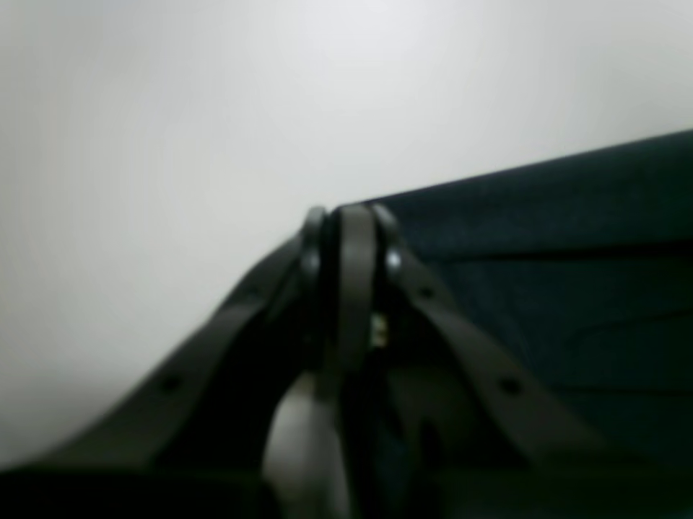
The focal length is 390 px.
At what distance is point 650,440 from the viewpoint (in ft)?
0.574

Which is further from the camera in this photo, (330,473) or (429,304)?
(330,473)

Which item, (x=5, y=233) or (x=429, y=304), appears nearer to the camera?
(x=429, y=304)

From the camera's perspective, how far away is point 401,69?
135 millimetres

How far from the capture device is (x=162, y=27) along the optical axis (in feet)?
0.401

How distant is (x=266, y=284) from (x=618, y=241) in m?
0.144

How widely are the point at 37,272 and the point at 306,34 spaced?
12.1cm

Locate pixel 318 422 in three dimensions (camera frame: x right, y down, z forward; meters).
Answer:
(-0.011, 0.065, 0.155)

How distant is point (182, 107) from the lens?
128 millimetres

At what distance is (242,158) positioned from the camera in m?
0.135

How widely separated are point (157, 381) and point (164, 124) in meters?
0.096

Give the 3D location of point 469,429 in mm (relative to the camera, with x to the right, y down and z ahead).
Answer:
(20, 28, 65)

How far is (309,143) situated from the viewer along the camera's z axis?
0.449ft

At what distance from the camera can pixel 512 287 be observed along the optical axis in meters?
0.151

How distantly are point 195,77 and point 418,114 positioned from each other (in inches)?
2.99

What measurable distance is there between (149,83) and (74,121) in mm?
27

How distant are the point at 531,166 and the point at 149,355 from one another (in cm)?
16.1

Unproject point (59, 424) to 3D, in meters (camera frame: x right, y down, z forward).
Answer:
(-0.108, 0.062, 0.144)

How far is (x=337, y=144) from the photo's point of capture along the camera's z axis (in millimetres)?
138

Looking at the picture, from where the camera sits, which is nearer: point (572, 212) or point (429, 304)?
point (429, 304)

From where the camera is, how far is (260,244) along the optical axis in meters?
0.142
